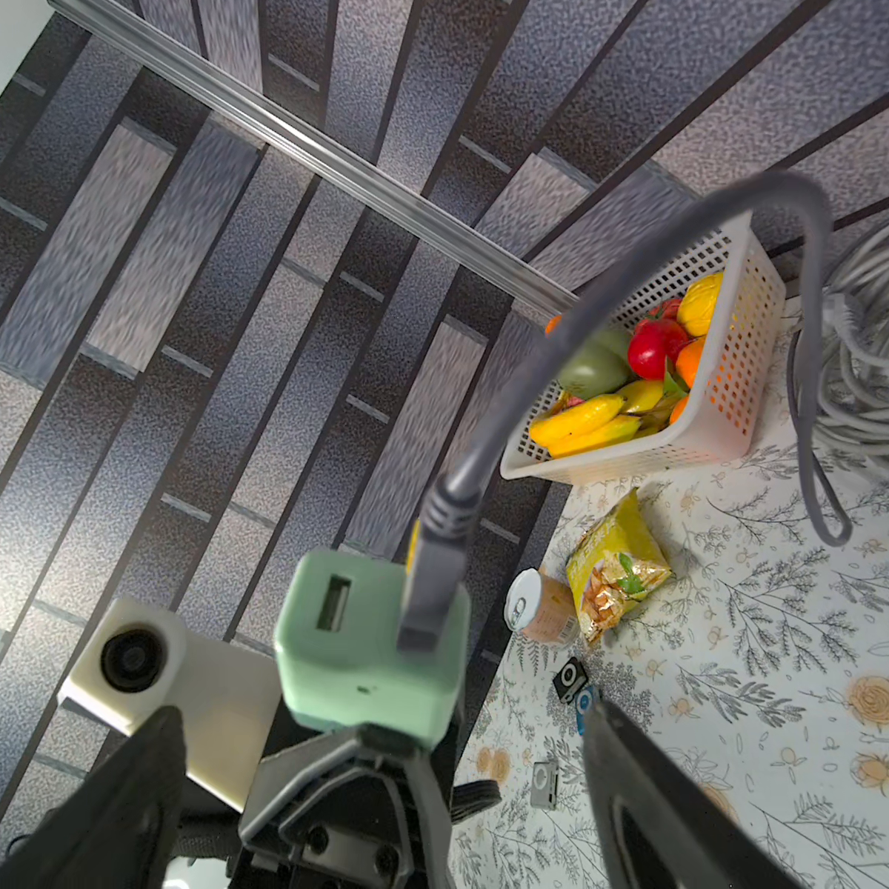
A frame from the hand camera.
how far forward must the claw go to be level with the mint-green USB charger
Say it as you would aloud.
one centimetre
